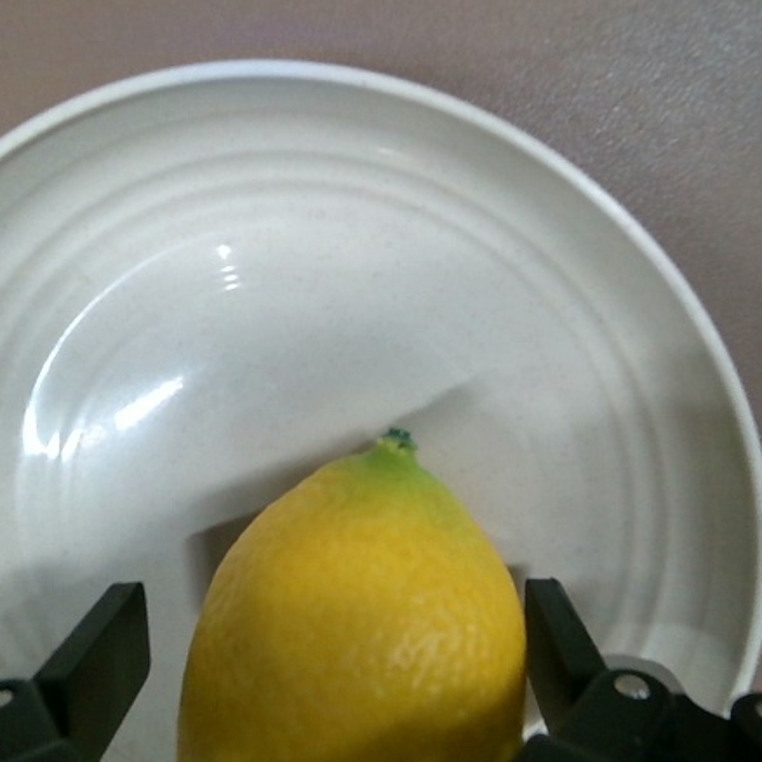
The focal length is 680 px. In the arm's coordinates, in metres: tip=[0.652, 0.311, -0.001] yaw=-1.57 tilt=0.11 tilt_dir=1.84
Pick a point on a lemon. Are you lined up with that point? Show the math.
Lemon: pixel (357, 614)
Going straight down, the gripper lands at: (337, 592)
Gap right in the image ≈ 0.013 m
Gap up in the image ≈ 0.026 m, after correcting for the viewing angle (in raw pixels, the point is below the landing spot)
Image right, in the arm's axes = (cos(yaw), sin(yaw)) = (cos(-1.57), sin(-1.57)) = (0.001, -1.000)
Image up, in the arm's axes = (-sin(yaw), cos(yaw)) = (1.000, 0.001)
Move = gap right × image right + gap up × image up = 0.013 × (0.001, -1.000) + 0.026 × (1.000, 0.001) = (0.026, -0.013) m
Goal = tip + move = (0.652, 0.311) + (0.026, -0.013) = (0.678, 0.298) m
Distance to move = √(0.026² + (-0.013)²) = 0.029 m
Lined up (within 0.02 m)? 0.029 ≥ 0.02, so no
